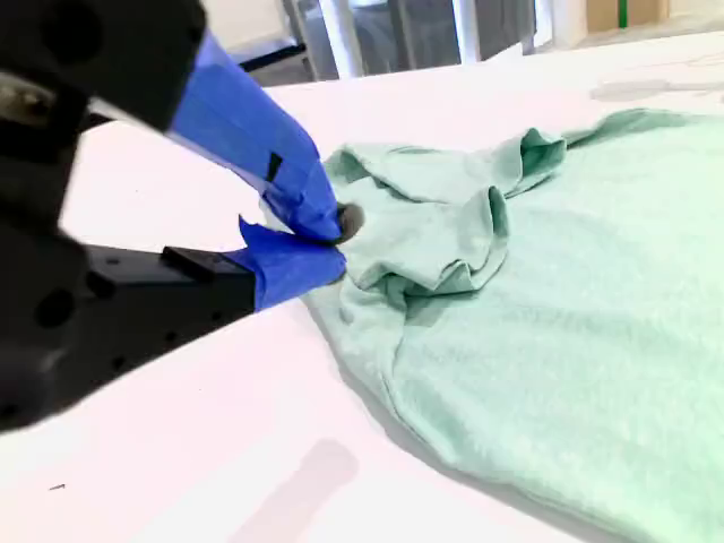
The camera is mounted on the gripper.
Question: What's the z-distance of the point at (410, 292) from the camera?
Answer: 21.7 centimetres.

